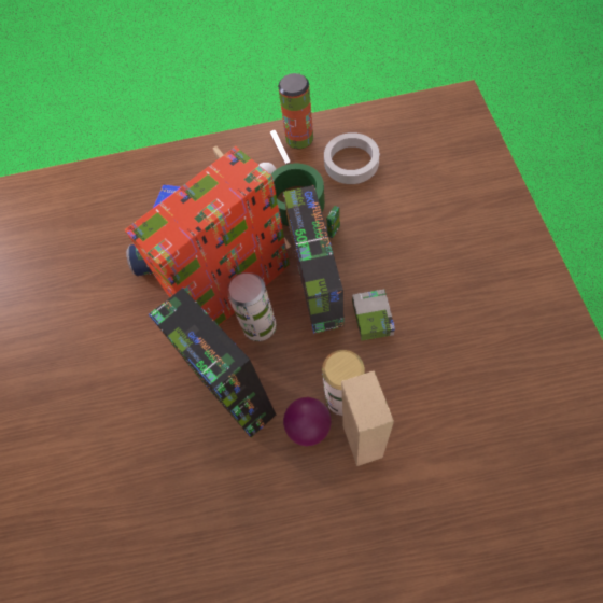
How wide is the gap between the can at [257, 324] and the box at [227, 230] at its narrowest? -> 0.8 inches.
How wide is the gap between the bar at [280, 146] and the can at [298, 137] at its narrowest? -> 0.4 inches.
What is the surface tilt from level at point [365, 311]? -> 0°.
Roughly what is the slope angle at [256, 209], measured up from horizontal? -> 90°.
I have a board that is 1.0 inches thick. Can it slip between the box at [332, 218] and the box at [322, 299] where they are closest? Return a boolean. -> False
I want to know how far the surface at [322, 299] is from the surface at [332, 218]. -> 7.2 inches.
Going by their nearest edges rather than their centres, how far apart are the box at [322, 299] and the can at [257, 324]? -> 2.1 inches.
